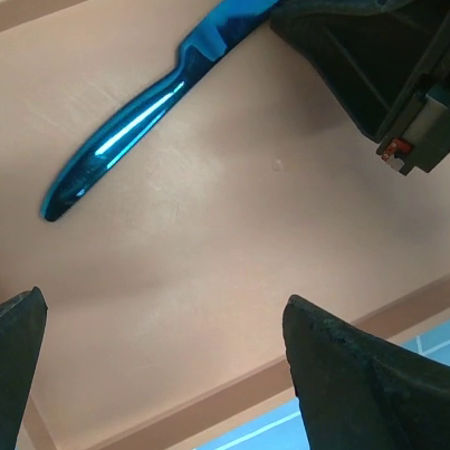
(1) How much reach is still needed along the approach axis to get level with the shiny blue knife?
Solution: The gripper's remaining advance to be level with the shiny blue knife is 6 inches.
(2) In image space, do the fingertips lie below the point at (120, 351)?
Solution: No.
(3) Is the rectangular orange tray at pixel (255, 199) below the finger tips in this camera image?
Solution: No.
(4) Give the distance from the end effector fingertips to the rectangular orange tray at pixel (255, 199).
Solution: The rectangular orange tray is located 4 inches from the end effector's fingertips.
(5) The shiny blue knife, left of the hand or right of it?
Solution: To bring the tool in line with the shiny blue knife, nudge it right.
